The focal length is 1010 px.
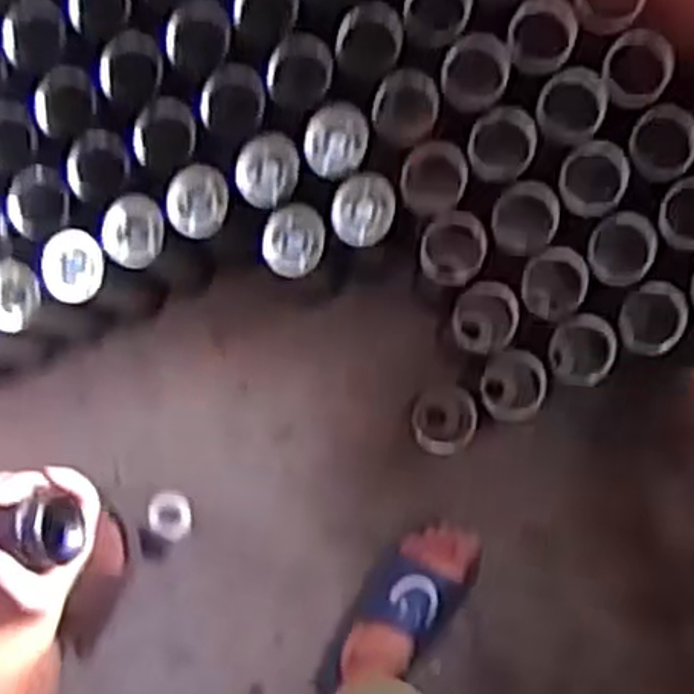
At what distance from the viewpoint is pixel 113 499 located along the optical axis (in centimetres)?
136.3

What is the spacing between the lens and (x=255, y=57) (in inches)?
43.78

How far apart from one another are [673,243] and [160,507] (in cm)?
72.1

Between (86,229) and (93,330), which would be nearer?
(86,229)

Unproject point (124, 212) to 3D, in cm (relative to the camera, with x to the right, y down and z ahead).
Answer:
(-24.0, -14.1, 111.0)

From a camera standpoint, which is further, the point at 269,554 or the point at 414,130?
the point at 269,554

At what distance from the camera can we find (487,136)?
1.096 metres

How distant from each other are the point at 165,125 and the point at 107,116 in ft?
0.207

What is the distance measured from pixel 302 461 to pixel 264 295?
0.223 m

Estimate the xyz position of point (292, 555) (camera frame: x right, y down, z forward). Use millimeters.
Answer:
(-74, 281, 1336)

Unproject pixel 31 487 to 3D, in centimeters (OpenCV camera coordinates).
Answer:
(-24.0, 10.6, 74.9)

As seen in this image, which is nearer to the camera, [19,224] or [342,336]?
[19,224]

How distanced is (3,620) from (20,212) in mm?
482

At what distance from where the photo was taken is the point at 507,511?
1.333 metres

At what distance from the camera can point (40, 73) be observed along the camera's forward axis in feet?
3.662

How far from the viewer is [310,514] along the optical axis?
1.336 m

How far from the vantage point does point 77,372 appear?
137.9 centimetres

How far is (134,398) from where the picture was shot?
54.24 inches

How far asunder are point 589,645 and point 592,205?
23.25 inches

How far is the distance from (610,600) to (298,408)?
48.5 cm

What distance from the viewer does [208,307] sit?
135.3 centimetres
